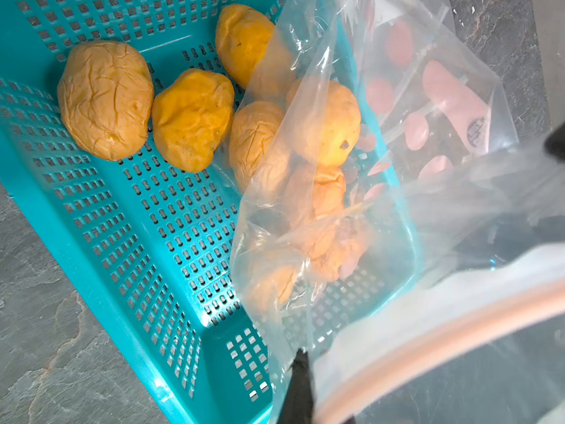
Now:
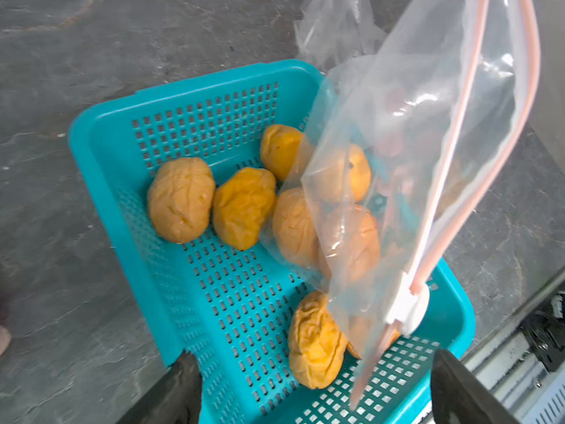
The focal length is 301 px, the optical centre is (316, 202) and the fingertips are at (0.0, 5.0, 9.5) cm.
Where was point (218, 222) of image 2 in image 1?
[159, 141]
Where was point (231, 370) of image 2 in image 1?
[181, 289]
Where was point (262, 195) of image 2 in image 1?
[215, 114]
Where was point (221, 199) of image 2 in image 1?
[162, 113]
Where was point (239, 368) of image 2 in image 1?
[190, 287]
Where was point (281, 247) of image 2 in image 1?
[238, 178]
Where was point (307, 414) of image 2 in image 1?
[255, 327]
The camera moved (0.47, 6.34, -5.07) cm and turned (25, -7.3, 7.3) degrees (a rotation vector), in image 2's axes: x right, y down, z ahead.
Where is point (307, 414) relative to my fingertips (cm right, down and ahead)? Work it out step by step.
In image 1: (255, 327)
Lens distortion: small
Corrected for the turn = (255, 327) rotated by (-25, 7.3, -7.3) degrees = (312, 534)
Shift in y = 534 − 414 = 120 px
Pixels from centre = 534 − 202 = 332 px
Depth = (focal length × move down − pixels from centre × move ahead) ÷ shift = (301 × 6.34 − 332 × (-5.07)) ÷ 120 = (1908.34 − (-1683.24)) ÷ 120 = 3591.58 ÷ 120 = 29.9 cm
Right of the camera ≈ -0.9 cm
Down from the camera ≈ 19.8 cm
Offset = (right, down, depth) − fingertips = (-0.9, 19.8, 29.9) − (0.0, 5.0, 9.5) = (-0.9, 14.8, 20.4) cm
Would closing now pinch that exact spot? no
